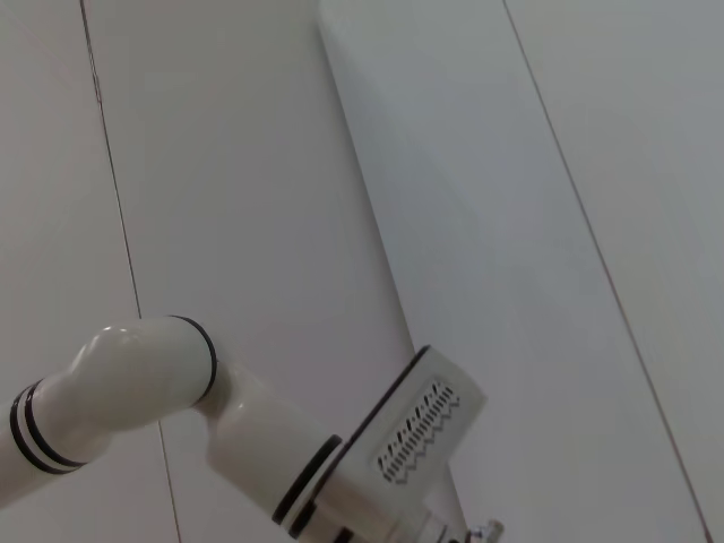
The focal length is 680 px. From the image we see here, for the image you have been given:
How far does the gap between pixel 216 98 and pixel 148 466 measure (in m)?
0.531

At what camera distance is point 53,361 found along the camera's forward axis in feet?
2.811

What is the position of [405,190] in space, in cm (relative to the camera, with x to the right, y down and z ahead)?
(5.1, -11.8, 96.9)

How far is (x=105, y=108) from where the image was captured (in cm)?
97.1

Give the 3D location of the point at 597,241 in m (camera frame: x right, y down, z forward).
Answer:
(0.225, -0.032, 0.680)

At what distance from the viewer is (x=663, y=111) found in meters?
0.601

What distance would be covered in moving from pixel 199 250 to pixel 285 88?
11.77 inches

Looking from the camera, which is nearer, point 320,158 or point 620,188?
point 620,188

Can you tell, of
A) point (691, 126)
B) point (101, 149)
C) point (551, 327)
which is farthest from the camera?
point (101, 149)

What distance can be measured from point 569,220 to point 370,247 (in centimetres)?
38.6

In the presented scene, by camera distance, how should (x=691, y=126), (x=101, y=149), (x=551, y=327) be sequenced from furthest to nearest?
(x=101, y=149)
(x=551, y=327)
(x=691, y=126)

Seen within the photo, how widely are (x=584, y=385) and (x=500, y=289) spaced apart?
0.154 m

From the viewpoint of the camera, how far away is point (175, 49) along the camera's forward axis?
40.49 inches

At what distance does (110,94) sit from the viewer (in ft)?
3.209

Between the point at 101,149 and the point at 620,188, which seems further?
the point at 101,149

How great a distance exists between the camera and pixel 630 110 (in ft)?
2.062

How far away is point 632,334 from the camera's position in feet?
2.151

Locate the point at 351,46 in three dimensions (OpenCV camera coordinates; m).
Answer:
(-0.028, -0.348, 1.052)

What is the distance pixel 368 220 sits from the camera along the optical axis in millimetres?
1047

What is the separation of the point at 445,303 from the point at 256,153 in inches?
14.31

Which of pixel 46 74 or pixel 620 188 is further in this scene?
pixel 46 74

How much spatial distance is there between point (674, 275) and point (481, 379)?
1.047 ft

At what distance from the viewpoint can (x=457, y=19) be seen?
0.826 m
